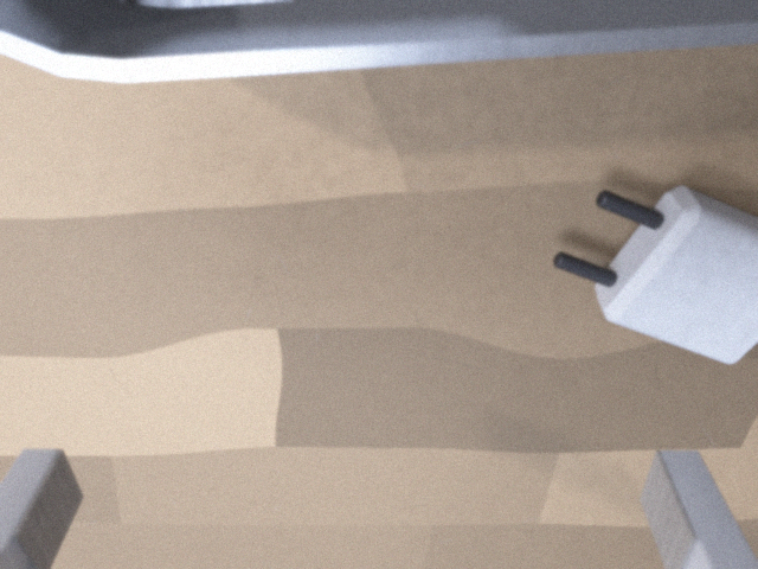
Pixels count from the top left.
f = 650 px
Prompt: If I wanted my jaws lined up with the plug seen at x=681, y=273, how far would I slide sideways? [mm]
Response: 76 millimetres to the right

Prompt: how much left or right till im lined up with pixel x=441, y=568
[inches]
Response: 1.1 inches to the right

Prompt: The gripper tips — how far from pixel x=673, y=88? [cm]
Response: 10.9 centimetres

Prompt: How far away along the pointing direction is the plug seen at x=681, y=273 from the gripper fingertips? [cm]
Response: 5.4 centimetres

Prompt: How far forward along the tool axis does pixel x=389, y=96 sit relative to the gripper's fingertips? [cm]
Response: 6.8 centimetres

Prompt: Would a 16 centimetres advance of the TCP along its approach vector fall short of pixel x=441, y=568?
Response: No

